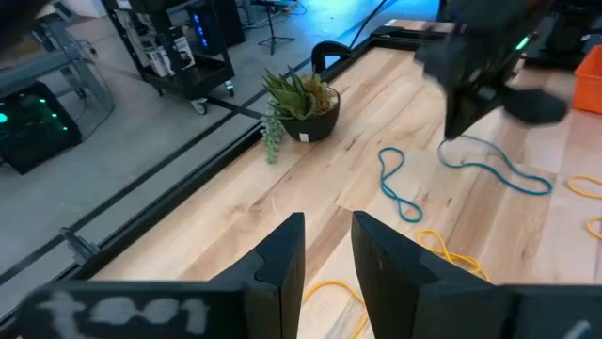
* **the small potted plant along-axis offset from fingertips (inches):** 13.4
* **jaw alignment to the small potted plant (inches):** left: 0.4 and up: 0.0
